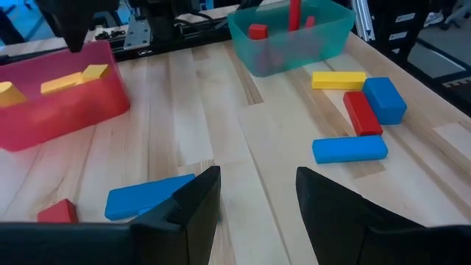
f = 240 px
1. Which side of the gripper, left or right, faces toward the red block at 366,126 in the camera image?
right
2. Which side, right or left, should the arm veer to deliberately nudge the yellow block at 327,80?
right
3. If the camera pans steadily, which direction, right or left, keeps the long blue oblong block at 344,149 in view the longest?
right
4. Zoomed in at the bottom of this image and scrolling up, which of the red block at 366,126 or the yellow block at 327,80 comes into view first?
the red block
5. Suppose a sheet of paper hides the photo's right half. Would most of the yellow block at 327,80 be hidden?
yes
